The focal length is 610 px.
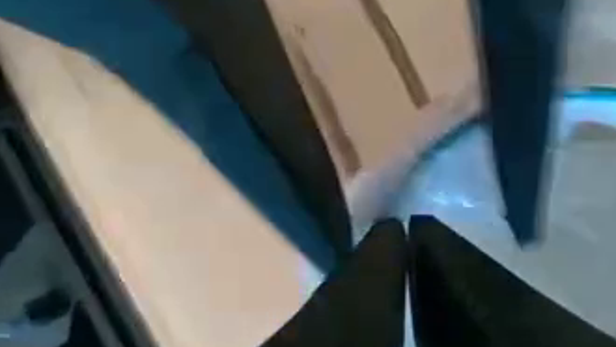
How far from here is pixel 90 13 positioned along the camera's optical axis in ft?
0.267

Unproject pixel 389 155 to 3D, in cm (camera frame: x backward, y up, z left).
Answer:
(-20.3, 0.6, -2.8)

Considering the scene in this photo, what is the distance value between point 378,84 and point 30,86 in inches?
5.16

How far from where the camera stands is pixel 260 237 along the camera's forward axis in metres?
0.215

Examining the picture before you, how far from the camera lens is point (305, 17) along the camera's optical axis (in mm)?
206

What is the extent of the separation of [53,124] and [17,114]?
0.016 metres

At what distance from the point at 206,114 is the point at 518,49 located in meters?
0.047

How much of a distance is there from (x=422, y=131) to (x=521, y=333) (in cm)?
13.9

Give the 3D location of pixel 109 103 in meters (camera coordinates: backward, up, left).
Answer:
(-0.226, 0.026, 0.072)

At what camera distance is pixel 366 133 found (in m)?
0.203

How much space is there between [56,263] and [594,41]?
0.206 m

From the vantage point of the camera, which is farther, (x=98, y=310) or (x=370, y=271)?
(x=98, y=310)

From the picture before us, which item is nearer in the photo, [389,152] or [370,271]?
[370,271]

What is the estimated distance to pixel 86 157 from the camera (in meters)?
0.230

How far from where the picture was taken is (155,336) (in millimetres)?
227

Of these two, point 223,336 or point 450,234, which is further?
point 223,336

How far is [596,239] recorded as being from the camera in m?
0.187

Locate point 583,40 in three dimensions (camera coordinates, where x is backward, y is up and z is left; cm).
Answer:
(-18.3, 4.2, -8.7)

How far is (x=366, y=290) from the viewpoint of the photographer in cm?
7.5

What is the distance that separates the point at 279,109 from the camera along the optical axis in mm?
99

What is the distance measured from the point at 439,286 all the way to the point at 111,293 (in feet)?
0.584
